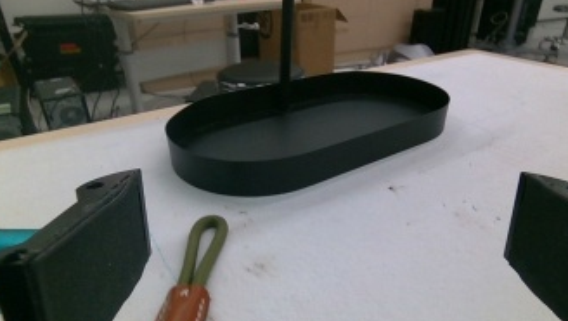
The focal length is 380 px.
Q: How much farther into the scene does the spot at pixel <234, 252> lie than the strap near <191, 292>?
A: 4.4 centimetres
